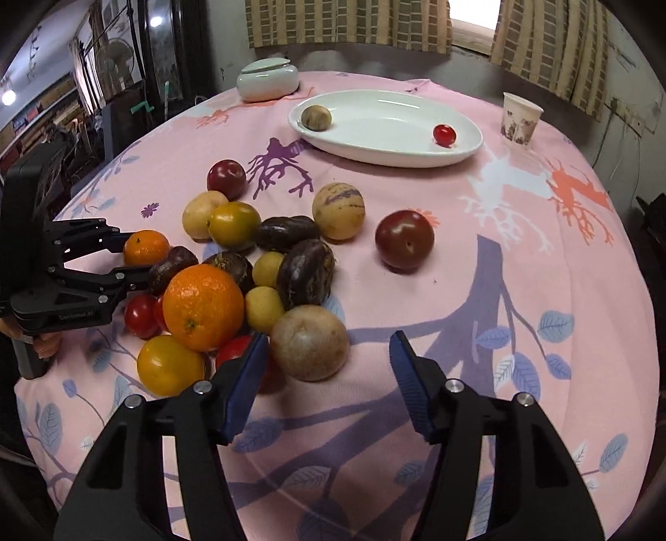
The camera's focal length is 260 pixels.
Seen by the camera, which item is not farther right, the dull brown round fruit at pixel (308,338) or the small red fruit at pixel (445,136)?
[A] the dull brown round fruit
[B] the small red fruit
[A] the dull brown round fruit
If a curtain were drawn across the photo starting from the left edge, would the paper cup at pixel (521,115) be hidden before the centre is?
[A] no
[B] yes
[A] no
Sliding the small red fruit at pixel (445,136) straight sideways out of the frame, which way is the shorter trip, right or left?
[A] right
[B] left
[A] right
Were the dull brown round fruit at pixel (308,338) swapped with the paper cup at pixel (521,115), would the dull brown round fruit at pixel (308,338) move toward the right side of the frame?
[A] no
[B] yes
[B] yes
